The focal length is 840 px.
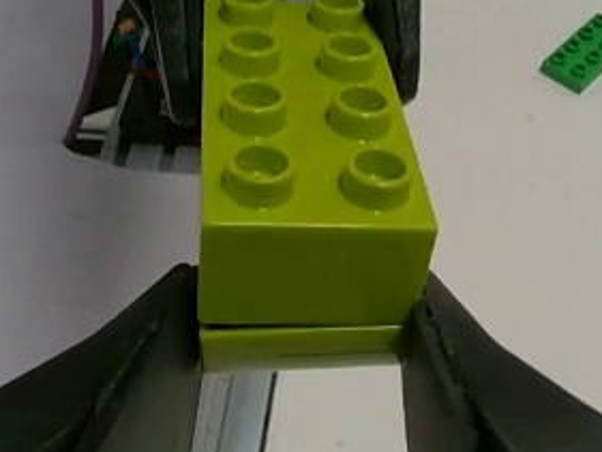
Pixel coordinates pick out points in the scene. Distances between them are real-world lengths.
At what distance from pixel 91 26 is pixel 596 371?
416mm

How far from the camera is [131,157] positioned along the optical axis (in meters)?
0.54

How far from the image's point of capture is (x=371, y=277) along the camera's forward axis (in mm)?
117

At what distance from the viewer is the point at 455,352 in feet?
0.34

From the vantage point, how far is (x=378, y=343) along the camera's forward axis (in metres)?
0.13

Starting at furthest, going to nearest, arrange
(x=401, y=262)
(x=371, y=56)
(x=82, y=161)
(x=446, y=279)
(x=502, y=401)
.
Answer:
(x=82, y=161), (x=446, y=279), (x=371, y=56), (x=401, y=262), (x=502, y=401)

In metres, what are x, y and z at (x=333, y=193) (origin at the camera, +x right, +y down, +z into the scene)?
(0.004, -0.004, 0.114)

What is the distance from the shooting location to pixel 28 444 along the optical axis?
0.243ft

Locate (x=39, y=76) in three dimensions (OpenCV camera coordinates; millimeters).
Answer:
(-180, -104, 584)

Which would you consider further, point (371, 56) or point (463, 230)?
point (463, 230)

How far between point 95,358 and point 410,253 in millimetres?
43

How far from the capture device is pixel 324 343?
12.4cm

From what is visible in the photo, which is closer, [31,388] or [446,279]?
[31,388]

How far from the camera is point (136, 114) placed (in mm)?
551

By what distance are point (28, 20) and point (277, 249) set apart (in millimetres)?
565

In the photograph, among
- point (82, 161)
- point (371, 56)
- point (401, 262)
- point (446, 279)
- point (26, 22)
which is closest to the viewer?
point (401, 262)

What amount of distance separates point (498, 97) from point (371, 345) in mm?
441

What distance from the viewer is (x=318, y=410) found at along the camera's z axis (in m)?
0.43

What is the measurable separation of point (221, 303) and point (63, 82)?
49.7 cm

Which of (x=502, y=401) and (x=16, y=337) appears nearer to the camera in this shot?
(x=502, y=401)

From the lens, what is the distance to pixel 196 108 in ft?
0.50

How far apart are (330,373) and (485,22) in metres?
0.28

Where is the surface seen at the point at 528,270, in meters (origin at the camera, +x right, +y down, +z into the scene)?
(0.127, 0.025, 0.466)
